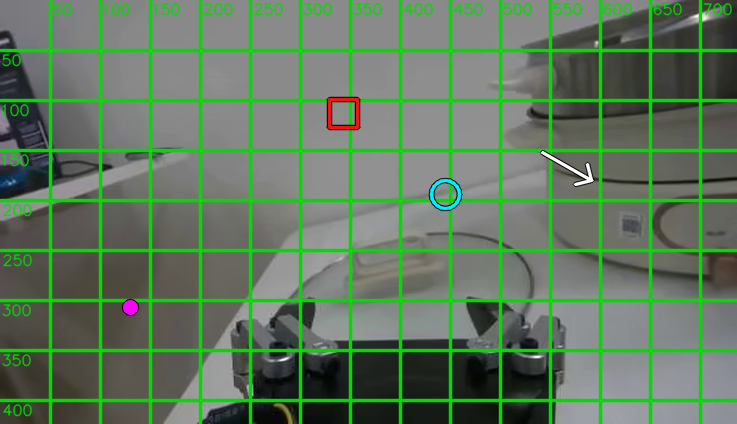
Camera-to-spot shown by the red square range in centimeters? 70.6
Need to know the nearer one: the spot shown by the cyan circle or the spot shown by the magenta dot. spot shown by the cyan circle
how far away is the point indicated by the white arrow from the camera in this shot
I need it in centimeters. 35.5
